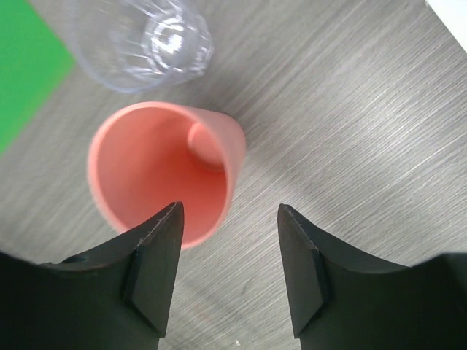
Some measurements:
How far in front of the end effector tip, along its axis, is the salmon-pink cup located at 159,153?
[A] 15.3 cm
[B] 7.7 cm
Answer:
B
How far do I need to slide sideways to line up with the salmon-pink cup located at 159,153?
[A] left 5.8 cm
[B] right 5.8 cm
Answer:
A
